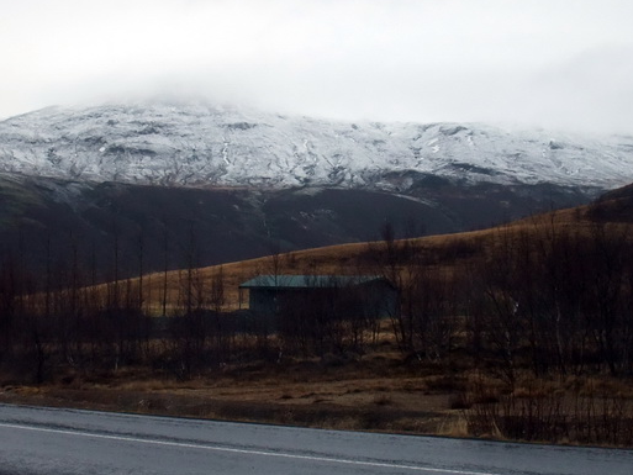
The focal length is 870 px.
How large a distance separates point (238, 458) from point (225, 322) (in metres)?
37.4

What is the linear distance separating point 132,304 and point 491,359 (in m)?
20.5

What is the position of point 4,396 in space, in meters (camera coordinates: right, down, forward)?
(-8.81, 4.50, 24.28)

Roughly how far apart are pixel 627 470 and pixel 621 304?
28.6 m

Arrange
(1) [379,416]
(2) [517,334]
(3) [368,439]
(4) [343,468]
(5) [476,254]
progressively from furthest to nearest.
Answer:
(5) [476,254] > (2) [517,334] > (1) [379,416] > (3) [368,439] > (4) [343,468]

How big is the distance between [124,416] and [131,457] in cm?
565

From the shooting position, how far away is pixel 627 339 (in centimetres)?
3917

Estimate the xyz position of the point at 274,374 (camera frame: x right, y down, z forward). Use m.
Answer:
(-1.92, 6.19, 39.41)

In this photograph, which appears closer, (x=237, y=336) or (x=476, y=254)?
(x=237, y=336)

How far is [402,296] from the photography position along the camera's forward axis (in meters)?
48.6

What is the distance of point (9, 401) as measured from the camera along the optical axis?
23133 millimetres

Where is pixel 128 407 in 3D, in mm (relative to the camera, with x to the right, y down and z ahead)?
(-4852, 4403, 22373)

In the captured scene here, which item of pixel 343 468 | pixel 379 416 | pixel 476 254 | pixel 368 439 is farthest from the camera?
pixel 476 254

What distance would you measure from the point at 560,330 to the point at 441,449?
28.0m

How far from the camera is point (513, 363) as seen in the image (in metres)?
41.4

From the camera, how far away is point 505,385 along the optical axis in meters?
33.5

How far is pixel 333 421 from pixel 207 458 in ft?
18.8

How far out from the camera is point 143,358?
42.8 metres

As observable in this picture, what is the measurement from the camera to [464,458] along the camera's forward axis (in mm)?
14180

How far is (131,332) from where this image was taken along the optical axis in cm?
4503

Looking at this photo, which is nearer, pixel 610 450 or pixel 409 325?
pixel 610 450

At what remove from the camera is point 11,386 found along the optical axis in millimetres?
28031

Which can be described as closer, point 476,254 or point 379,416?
point 379,416
